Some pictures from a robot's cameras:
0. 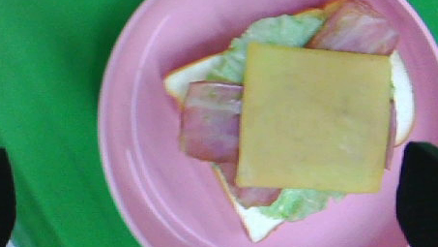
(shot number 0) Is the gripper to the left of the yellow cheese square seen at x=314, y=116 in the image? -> yes
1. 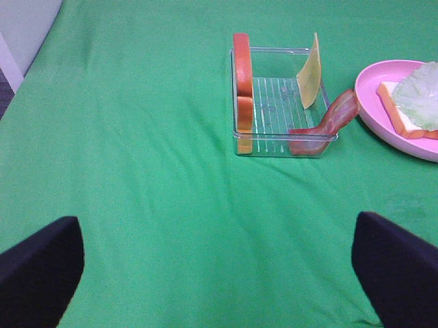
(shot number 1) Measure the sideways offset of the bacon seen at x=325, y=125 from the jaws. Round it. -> About 0.14 meters right, I think.
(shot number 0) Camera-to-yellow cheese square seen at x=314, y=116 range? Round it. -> Roughly 0.27 meters from the viewpoint.
